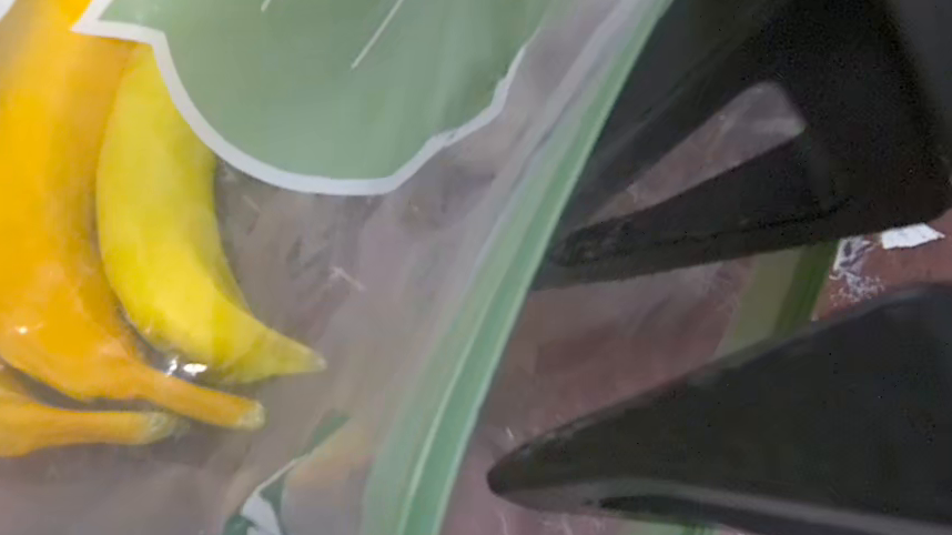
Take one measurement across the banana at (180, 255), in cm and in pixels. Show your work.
Actual size ≈ 6.7 cm
Opposite edges: (108, 120), (248, 382)
Apparent size = √((248 − 108)² + (382 − 120)²) = 297 px
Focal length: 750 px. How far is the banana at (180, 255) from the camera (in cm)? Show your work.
Depth = focal length × actual size / apparent size = 750 × 6.7 / 297 = 16.9 cm
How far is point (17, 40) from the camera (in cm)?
17.3
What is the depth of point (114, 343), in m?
0.173
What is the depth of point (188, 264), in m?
0.175
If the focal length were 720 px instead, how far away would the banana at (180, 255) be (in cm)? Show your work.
Depth = focal length × actual size / apparent size = 720 × 6.7 / 297 = 16.2 cm
